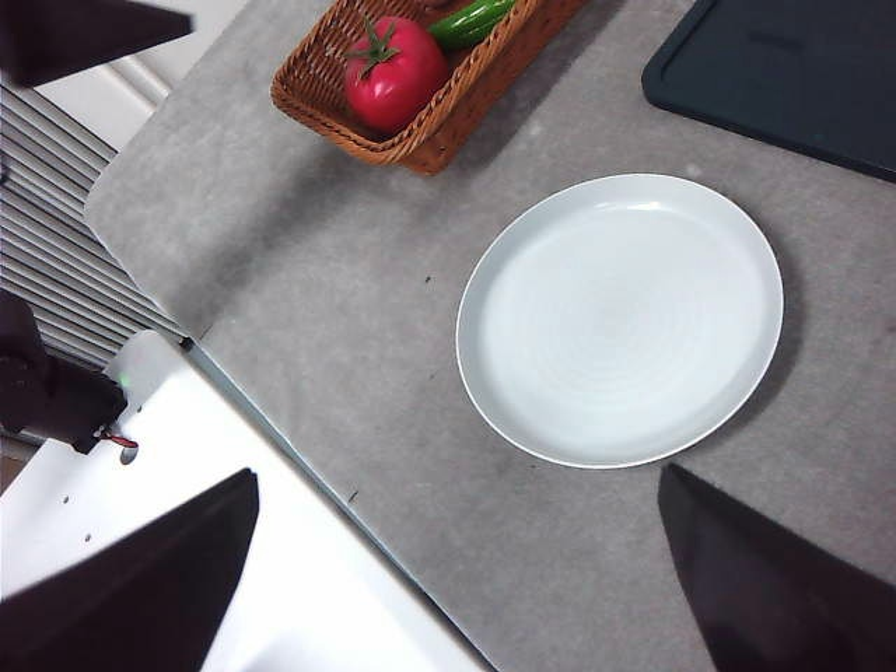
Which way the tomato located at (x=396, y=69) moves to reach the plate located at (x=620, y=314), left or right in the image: right.
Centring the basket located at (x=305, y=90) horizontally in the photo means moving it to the right.
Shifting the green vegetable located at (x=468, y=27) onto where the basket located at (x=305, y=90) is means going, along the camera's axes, 14.1cm to the left, 2.5cm down and 6.2cm forward.
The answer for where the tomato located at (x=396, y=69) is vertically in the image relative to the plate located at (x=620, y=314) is up.
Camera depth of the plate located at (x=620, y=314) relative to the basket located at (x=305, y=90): closer.
